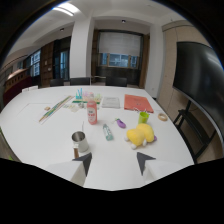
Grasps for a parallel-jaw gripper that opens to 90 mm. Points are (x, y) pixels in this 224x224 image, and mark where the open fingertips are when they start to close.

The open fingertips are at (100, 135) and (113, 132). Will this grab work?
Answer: Yes

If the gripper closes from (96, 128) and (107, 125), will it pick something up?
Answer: No

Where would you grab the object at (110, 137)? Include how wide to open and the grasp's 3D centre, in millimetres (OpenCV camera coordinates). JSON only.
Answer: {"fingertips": [[100, 134], [112, 130]], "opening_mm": 79, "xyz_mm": [-34, 122, 528]}

